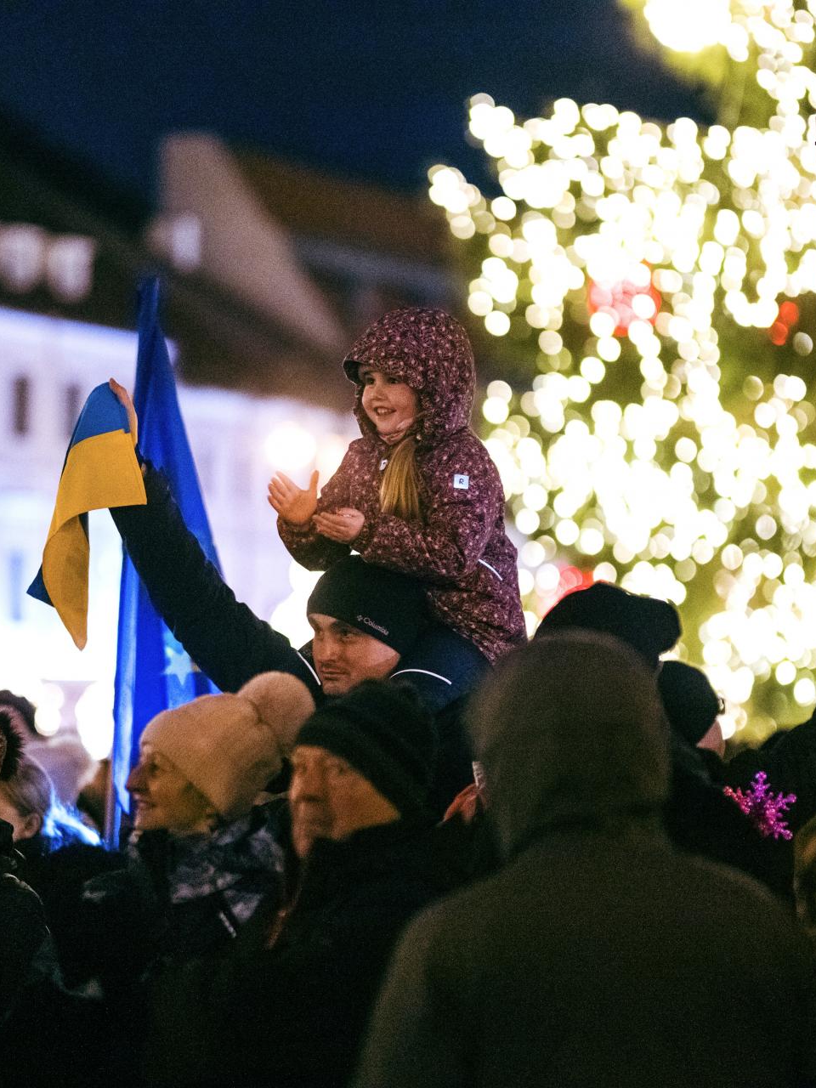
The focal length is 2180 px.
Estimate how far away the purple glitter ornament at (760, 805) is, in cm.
482.4
